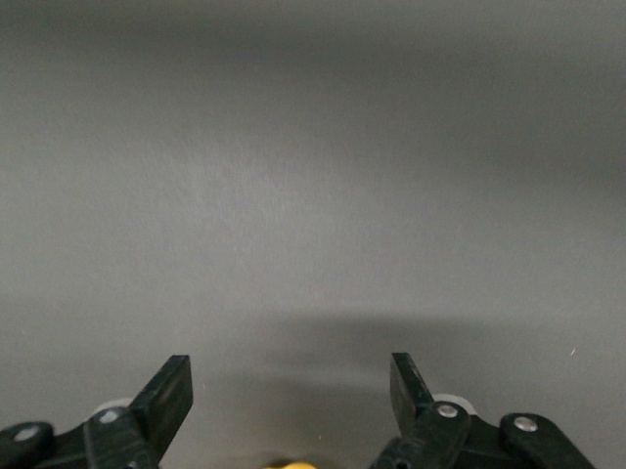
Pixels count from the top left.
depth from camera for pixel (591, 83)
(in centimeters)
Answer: 26.8 cm.
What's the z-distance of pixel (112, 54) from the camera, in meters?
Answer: 0.268 m.
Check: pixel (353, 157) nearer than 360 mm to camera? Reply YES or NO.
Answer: YES.
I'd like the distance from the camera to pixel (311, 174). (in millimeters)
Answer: 262 mm.
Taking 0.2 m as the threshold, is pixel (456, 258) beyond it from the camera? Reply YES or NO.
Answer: YES.
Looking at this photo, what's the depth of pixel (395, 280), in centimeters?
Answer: 25.6 cm.
